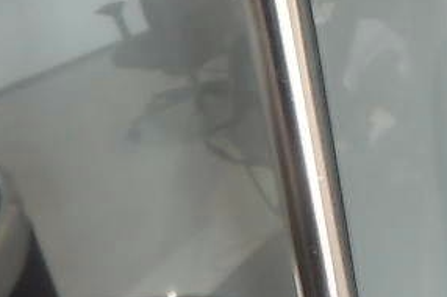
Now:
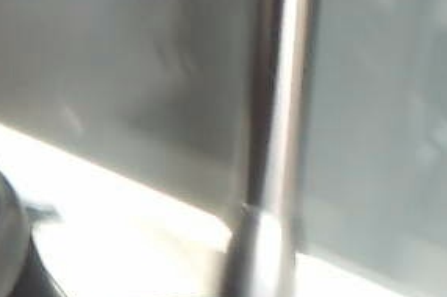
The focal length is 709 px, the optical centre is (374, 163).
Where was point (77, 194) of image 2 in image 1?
out of view
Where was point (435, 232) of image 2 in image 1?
out of view
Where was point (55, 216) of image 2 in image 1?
out of view
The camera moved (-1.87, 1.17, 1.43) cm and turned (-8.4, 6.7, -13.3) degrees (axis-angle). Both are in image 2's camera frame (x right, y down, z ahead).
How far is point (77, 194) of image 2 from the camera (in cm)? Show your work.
Match in image 1: out of view, so can't triangulate
Estimated depth ≈ 42.7 cm
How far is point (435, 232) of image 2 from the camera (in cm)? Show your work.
Match in image 1: out of view, so can't triangulate
Estimated depth ≈ 34.5 cm
